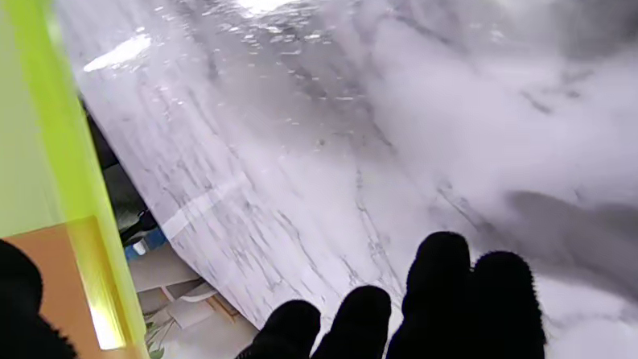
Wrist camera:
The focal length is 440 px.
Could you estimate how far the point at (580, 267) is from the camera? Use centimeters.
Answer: It's roughly 14.7 centimeters from the lens.
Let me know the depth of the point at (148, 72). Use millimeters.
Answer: About 395 millimeters.
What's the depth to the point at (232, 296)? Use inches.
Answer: The depth is 27.4 inches.
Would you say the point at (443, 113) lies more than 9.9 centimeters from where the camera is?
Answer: Yes.
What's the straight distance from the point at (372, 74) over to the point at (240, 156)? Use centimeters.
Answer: It's about 17.9 centimeters.
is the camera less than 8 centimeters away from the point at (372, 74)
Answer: No.
